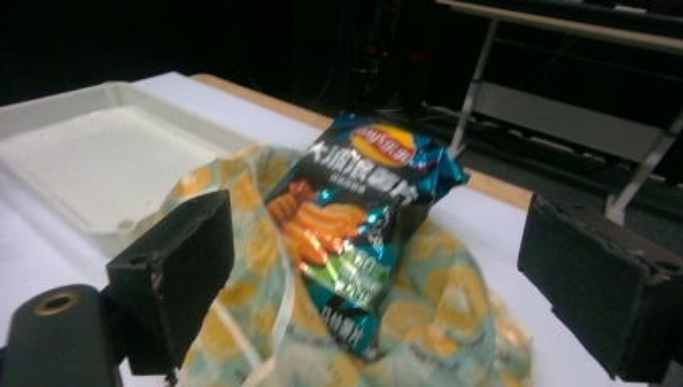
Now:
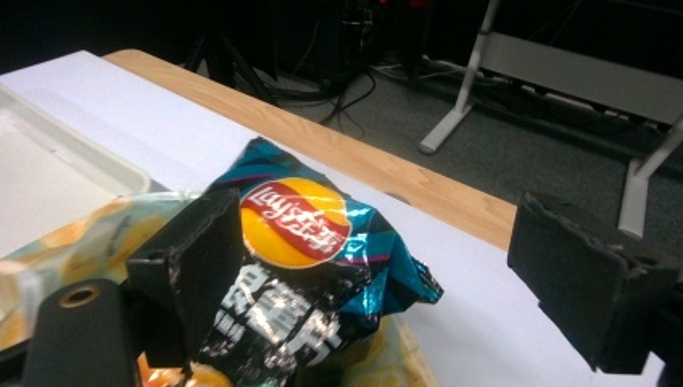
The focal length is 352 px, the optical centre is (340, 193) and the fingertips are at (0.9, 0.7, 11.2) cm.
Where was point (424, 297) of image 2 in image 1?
[459, 180]
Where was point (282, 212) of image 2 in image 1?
[376, 138]
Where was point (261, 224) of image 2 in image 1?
[365, 144]
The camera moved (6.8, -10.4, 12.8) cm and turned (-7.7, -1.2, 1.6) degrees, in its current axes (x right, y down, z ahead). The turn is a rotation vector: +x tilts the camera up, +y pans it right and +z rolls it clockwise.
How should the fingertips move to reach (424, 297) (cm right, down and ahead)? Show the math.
In image 1: (459, 180)
Lens distortion: small
With the camera's turn undone = (459, 180) rotated by (7.7, 1.2, -1.6) degrees = (468, 128)
Shift in y = 128 - 297 = -169 px
Pixels from centre = 128 - 193 = -65 px
Depth = (focal length × move down - pixels from centre × move ahead) / shift = (352 × (-10.4) - (-65) × 12.8) / (-169) = (-3660.8 - (-832)) / (-169) = -2828.8 / (-169) = 16.7 cm
Right of the camera = (x - centre x) × depth / focal length = (424 - 340) × 16.7 / 352 = 4.0 cm
Down from the camera = (y - centre y) × depth / focal length = (297 - 193) × 16.7 / 352 = 4.9 cm
Offset = (right, down, depth) - fingertips = (4.0, 4.9, 16.7) - (0.9, 0.7, 11.2) = (3.1, 4.2, 5.5) cm
Is that point where the fingertips would close? no
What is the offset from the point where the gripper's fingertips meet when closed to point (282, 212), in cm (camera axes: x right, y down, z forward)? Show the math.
In image 1: (376, 138)
Lens distortion: small
With the camera's turn undone = (376, 138) rotated by (7.7, 1.2, -1.6) degrees = (382, 87)
Shift in y = 87 - 212 = -125 px
Pixels from centre = 87 - 193 = -106 px
Depth = (focal length × move down - pixels from centre × move ahead) / shift = (352 × (-10.4) - (-106) × 12.8) / (-125) = (-3660.8 - (-1356.8)) / (-125) = -2304 / (-125) = 18.4 cm
Right of the camera = (x - centre x) × depth / focal length = (282 - 340) × 18.4 / 352 = -3.0 cm
Down from the camera = (y - centre y) × depth / focal length = (212 - 193) × 18.4 / 352 = 1.0 cm
Offset = (right, down, depth) - fingertips = (-3.0, 1.0, 18.4) - (0.9, 0.7, 11.2) = (-3.9, 0.3, 7.2) cm
Is that point where the fingertips would close? no
